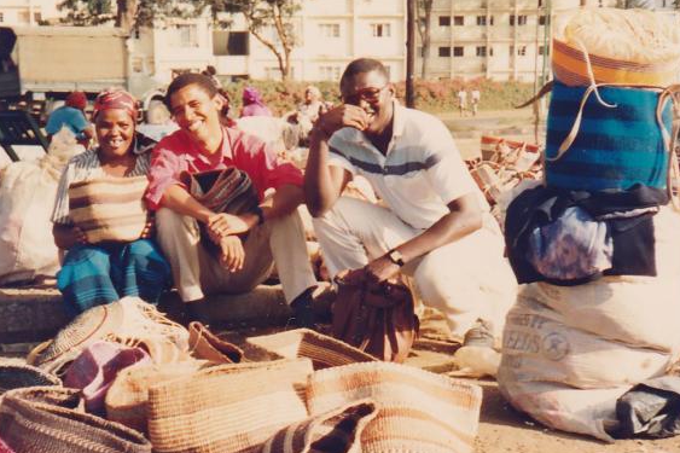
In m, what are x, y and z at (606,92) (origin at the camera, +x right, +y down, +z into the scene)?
(0.86, -0.43, 3.10)

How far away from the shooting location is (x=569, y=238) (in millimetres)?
3050

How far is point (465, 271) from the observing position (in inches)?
158

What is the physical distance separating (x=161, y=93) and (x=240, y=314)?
1344 centimetres

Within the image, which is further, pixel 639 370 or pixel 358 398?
pixel 639 370

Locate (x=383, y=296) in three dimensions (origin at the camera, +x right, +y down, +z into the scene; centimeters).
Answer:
(17, 27, 373)

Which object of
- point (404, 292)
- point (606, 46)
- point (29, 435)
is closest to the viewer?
point (29, 435)

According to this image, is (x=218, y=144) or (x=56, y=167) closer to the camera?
(x=218, y=144)

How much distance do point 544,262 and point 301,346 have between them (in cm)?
85

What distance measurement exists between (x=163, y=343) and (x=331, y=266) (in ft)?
3.63

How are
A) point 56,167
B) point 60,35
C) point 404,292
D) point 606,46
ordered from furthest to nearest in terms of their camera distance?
point 60,35 → point 56,167 → point 404,292 → point 606,46

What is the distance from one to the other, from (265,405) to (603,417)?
120 centimetres

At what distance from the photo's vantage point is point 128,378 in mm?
2720

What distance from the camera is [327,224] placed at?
423 centimetres

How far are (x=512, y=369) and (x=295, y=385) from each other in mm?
1001

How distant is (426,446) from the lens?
264 cm

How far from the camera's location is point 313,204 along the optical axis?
4065 mm

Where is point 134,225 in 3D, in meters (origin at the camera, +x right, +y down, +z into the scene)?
(-0.88, -0.01, 4.06)

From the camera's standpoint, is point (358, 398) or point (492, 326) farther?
point (492, 326)

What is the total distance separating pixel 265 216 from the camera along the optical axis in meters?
4.16

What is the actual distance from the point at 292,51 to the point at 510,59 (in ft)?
54.3

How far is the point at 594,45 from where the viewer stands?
3107 mm

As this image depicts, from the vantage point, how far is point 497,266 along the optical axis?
430 centimetres
